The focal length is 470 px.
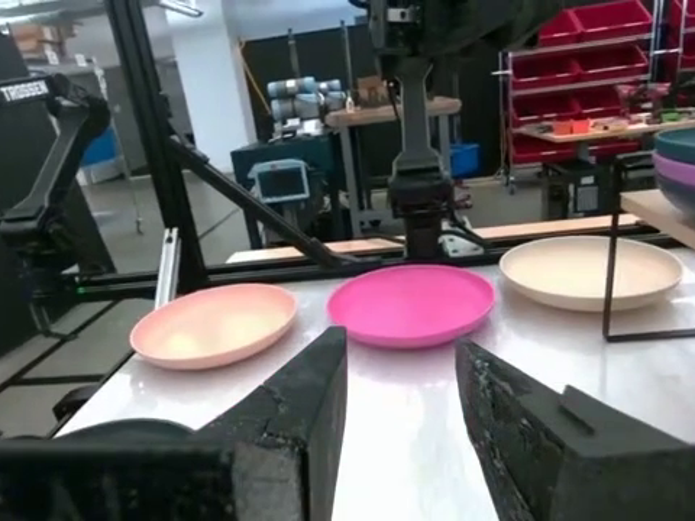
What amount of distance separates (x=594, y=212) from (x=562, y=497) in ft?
9.612

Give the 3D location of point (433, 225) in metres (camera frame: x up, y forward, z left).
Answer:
(0.051, 0.678, -0.124)

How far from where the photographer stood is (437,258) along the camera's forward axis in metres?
0.686

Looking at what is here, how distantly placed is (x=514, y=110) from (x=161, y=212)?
3775 millimetres

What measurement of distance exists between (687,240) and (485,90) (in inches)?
158.24

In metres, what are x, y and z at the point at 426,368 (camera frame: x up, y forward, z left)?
(-0.104, 0.452, -0.076)

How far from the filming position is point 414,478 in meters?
0.329

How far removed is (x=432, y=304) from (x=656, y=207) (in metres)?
0.272

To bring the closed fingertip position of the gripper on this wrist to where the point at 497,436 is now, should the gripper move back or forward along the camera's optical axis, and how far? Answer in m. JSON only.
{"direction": "back", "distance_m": 0.028}

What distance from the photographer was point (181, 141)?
66.3 centimetres

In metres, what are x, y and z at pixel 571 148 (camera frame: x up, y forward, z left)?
(0.726, 3.025, -1.447)

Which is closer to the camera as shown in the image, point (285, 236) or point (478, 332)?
point (478, 332)

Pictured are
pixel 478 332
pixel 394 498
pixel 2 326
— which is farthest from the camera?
pixel 2 326

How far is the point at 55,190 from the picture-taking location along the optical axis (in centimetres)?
70.6

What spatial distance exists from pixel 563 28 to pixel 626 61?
1.854ft

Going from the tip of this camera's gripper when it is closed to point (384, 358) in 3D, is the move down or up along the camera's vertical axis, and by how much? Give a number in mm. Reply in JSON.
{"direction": "down", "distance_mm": 81}

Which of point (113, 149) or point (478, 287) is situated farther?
point (113, 149)

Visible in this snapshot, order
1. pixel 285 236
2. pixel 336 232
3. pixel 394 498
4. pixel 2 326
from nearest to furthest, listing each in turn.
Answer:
pixel 394 498
pixel 285 236
pixel 2 326
pixel 336 232

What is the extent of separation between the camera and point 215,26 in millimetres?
4359

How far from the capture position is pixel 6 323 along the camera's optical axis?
2.451 meters

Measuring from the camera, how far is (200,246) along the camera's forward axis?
724 millimetres

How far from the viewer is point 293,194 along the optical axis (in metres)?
2.638

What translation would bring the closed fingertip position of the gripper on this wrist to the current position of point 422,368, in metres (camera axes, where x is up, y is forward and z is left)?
(-0.085, 0.344, -0.061)

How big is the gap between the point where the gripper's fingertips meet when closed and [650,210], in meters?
0.333

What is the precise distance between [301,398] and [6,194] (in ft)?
9.694

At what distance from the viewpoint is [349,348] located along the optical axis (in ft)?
1.668

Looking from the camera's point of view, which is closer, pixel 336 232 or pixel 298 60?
pixel 336 232
